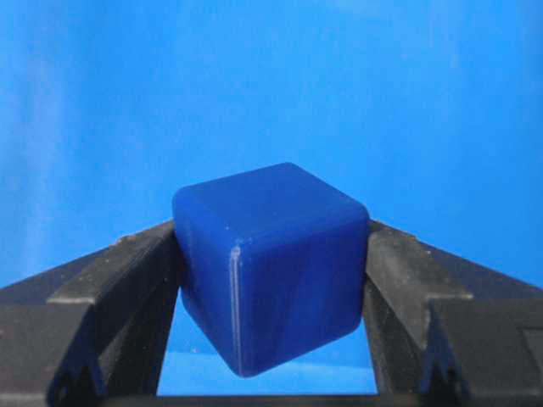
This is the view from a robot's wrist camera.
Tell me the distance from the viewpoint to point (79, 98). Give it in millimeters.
roughly 300 millimeters

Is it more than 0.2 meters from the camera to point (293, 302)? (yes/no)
no

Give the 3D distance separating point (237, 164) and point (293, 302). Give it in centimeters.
roughly 17.7 centimeters

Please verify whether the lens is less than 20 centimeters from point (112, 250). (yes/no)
yes

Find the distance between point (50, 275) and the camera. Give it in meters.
roughly 0.104 meters

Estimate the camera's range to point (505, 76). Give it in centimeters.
roughly 33.5 centimeters

